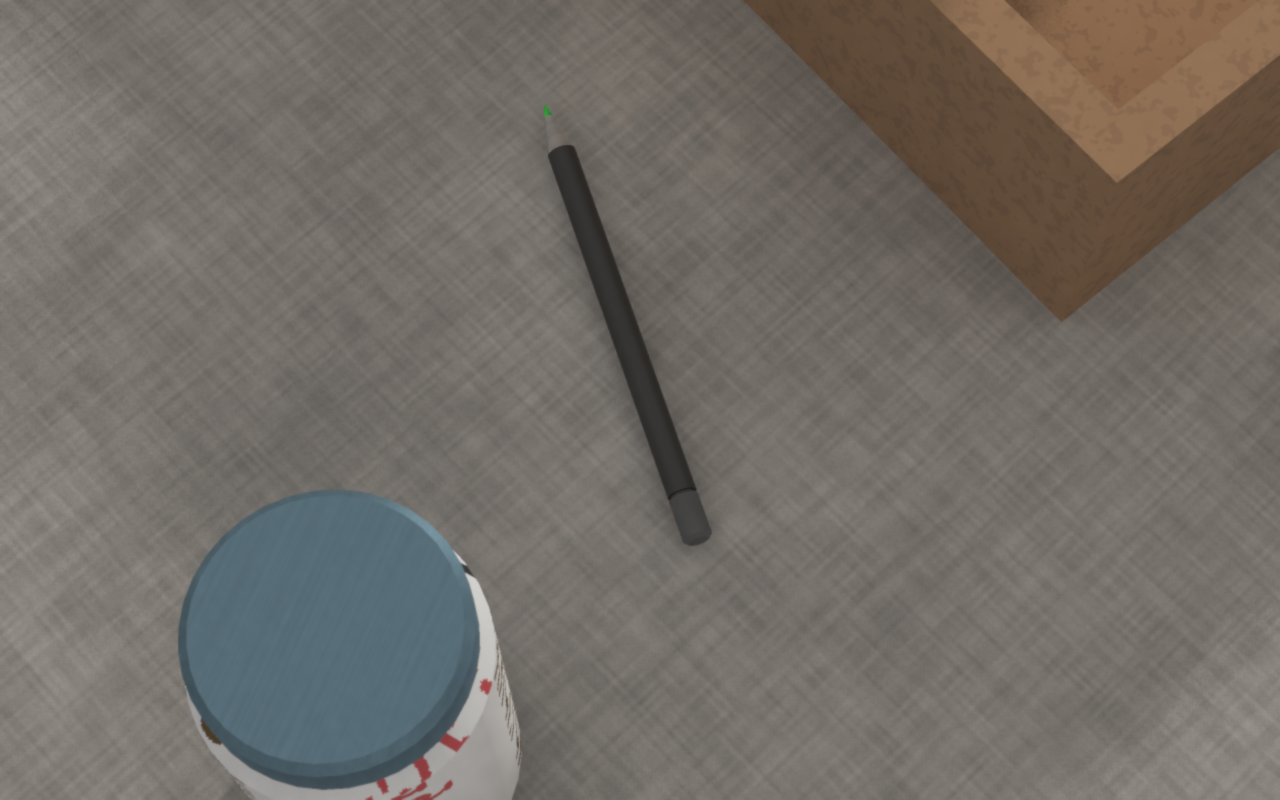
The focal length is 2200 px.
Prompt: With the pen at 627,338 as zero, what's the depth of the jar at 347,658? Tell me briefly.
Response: Close to -13.5 centimeters.

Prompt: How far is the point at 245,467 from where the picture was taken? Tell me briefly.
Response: Depth: 54.6 centimeters.

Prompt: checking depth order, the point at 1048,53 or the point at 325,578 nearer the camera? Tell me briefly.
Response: Going with the point at 325,578.

